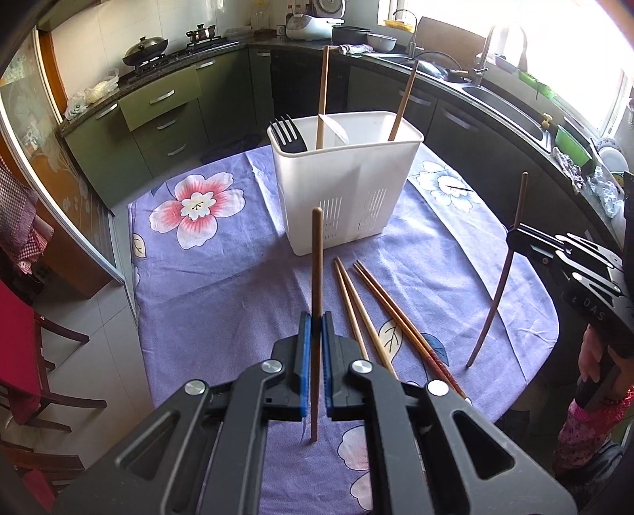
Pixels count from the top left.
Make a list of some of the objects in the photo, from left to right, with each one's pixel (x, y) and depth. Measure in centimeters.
1. black fork: [289, 140]; 21.4 cm
2. white plastic basket: [358, 185]; 23.2 cm
3. stainless steel sink: [424, 67]; 71.7 cm

